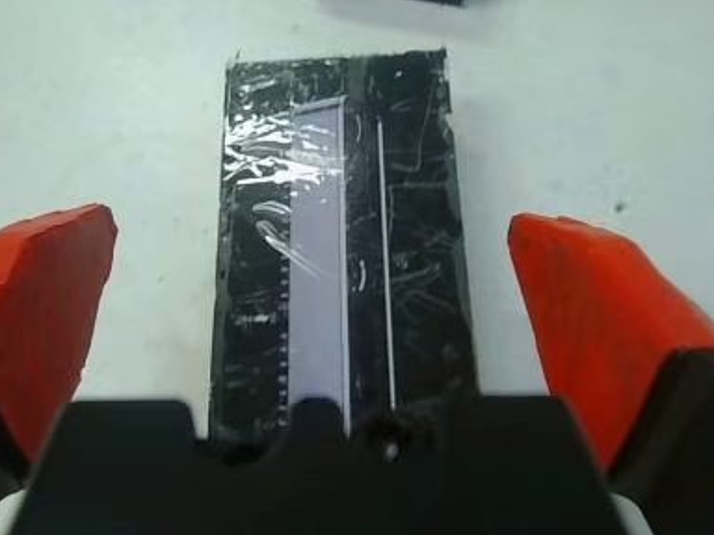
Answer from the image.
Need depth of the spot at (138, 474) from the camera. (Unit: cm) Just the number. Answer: 5.0
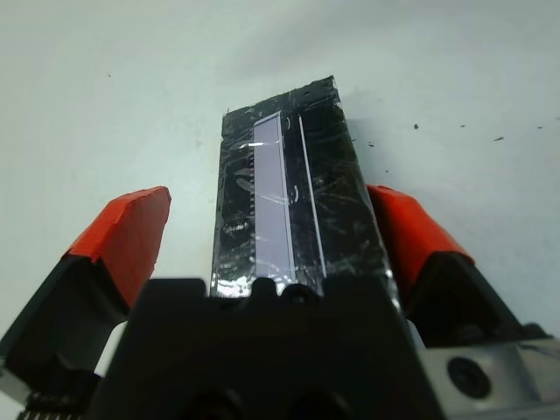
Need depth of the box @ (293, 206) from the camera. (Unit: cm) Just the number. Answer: 9.3
